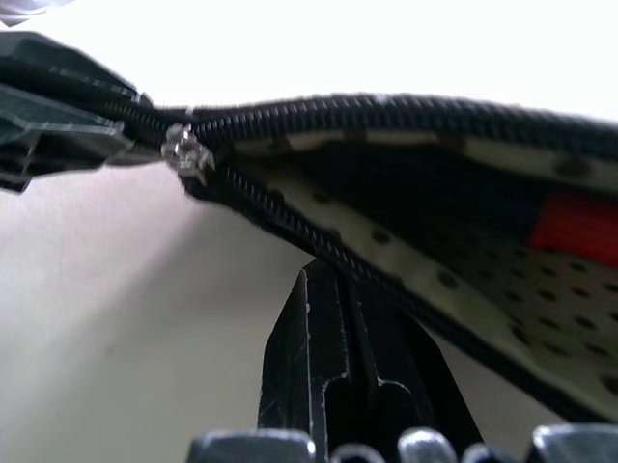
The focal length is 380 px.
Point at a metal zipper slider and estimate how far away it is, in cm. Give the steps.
Position in the image: (184, 149)
Endpoints: (167, 131), (206, 178)
Apparent size = sqrt((206 - 167)^2 + (178 - 131)^2) = 61 px
Real size: about 1.1 cm
Depth = focal length * real size / apparent size = 380 * 1.1 / 61 = 6.9 cm
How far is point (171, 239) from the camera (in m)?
0.14
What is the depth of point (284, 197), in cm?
7.1
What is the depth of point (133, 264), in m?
0.14
